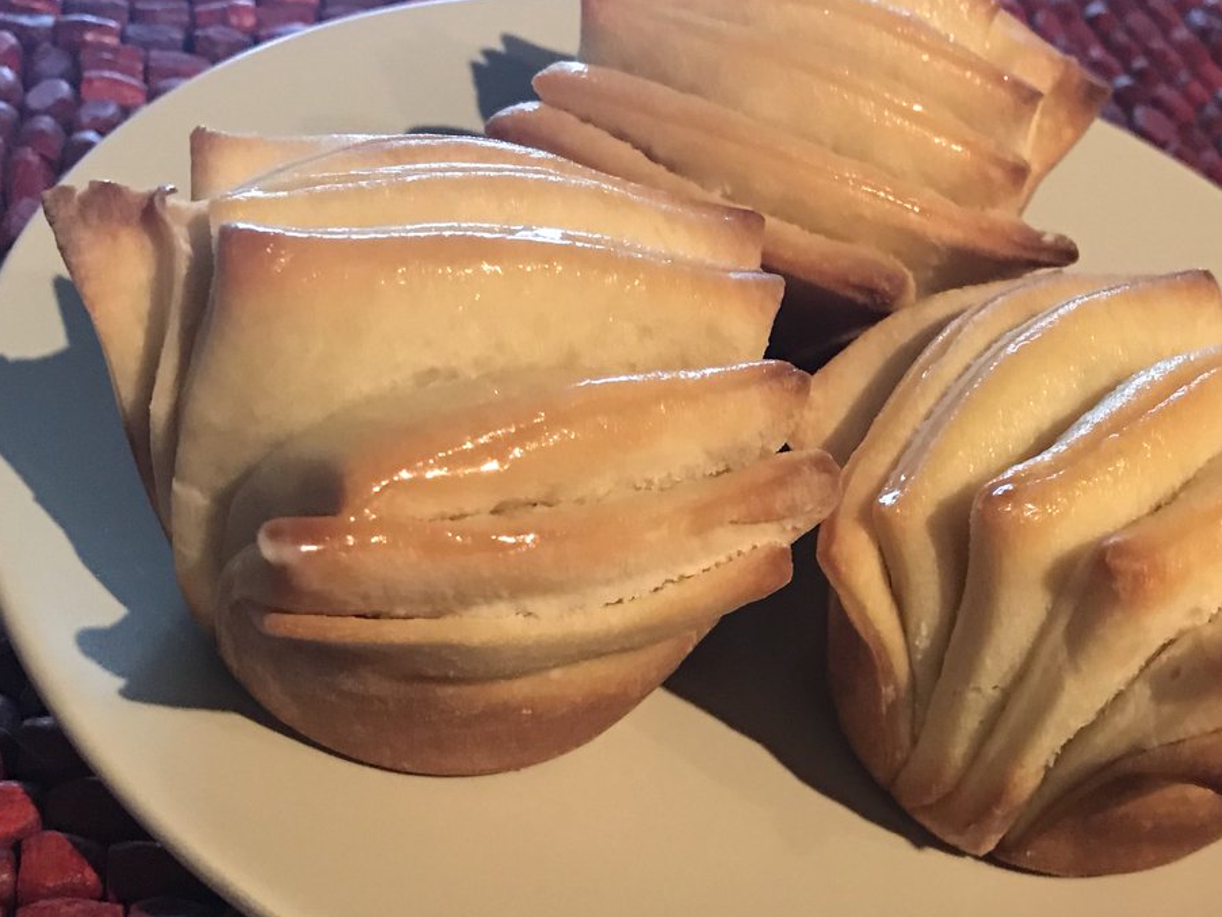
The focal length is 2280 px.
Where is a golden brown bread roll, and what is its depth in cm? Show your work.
Pixel: (450, 434)
Edge pixels: (60, 244), (782, 576)
Span in the image = √((782 - 60)² + (576 - 244)²) = 795 px
True span ≈ 8.9 cm
Distance from the camera = focal length × true span / span in the image = 2280 × 8.9 / 795 = 25.5 cm
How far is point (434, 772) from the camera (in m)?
0.266
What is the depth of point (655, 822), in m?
0.271
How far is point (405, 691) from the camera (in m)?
0.256
